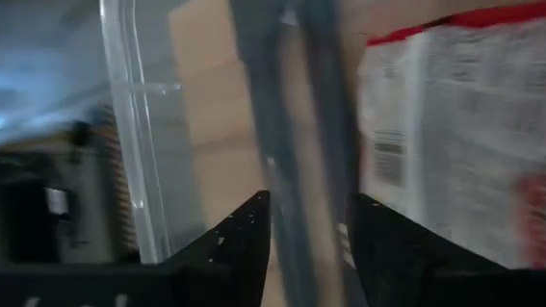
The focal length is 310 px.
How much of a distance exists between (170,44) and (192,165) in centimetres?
12.6

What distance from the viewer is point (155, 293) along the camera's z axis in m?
0.04

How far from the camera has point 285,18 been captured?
8.98 inches

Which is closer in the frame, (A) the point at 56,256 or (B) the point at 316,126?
(B) the point at 316,126

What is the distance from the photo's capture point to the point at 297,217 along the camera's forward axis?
253 millimetres

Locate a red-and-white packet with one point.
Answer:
[455, 130]

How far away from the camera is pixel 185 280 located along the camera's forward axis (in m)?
0.04

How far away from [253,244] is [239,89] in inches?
8.45

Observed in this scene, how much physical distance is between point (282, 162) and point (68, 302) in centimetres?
22.2

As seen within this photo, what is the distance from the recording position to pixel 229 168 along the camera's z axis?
0.30 m

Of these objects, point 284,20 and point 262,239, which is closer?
point 262,239

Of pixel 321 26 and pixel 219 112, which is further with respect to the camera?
pixel 219 112

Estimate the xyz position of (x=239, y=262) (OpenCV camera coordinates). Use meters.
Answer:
(-0.007, 0.021, 0.061)

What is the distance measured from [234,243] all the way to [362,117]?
157 mm

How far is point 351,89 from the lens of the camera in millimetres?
207

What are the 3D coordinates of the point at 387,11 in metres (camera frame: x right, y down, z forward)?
(0.069, -0.086, 0.184)

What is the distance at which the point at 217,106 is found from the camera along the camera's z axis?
29.4 centimetres

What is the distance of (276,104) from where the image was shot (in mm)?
244
